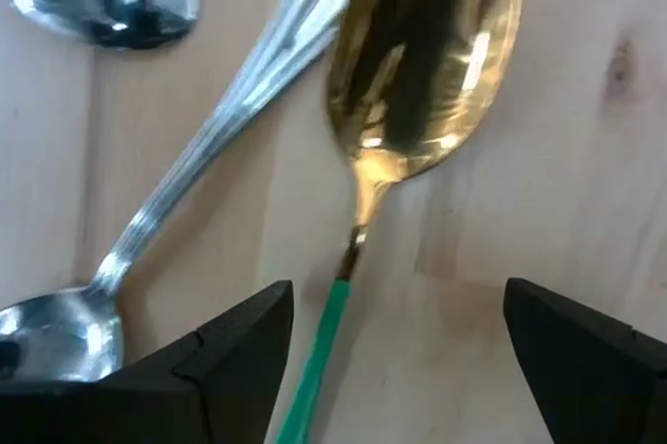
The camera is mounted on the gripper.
<question>Copying the photo's arrangement of the silver spoon at 126,264 and the gold spoon at 415,91 onto a shelf, which side would the silver spoon at 126,264 occupy, left or right?</question>
<answer>left</answer>
<question>False or true: from the camera, it is false that the silver spoon at 126,264 is left of the gold spoon at 415,91?</question>
<answer>false</answer>
